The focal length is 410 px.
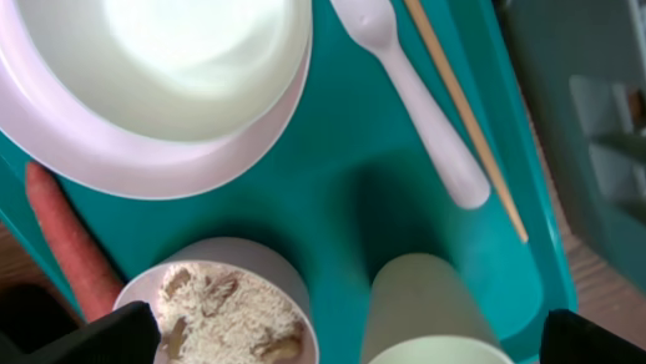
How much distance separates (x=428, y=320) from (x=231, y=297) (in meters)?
0.13

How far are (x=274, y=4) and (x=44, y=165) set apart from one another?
0.17 metres

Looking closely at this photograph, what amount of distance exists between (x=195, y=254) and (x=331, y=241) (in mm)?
80

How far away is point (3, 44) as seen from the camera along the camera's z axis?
0.722ft

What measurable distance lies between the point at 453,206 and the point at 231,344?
160mm

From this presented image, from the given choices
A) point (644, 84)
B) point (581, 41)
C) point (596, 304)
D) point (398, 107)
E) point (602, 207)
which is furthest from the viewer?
point (596, 304)

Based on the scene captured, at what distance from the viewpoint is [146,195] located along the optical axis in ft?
0.76

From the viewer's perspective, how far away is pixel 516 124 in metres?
0.20

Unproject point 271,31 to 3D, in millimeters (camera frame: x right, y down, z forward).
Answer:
(-25, -75, 203)

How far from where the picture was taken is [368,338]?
20.1 centimetres

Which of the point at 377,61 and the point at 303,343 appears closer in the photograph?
the point at 377,61

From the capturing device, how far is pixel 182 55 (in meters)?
0.21

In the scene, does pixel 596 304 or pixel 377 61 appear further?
pixel 596 304

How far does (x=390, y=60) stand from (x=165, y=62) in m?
0.12

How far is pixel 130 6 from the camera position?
8.17 inches

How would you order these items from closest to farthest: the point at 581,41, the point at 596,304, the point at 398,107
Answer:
the point at 581,41
the point at 398,107
the point at 596,304

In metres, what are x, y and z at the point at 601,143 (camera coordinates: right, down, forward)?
(0.114, -0.016, 0.157)

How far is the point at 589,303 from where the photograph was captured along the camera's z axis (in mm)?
257

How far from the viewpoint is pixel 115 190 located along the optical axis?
0.757 feet

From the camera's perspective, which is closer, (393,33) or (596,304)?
(393,33)

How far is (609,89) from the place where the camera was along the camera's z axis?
0.14 meters

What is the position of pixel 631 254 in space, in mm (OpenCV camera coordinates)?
(140, 33, 173)

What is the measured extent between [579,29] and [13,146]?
0.981ft
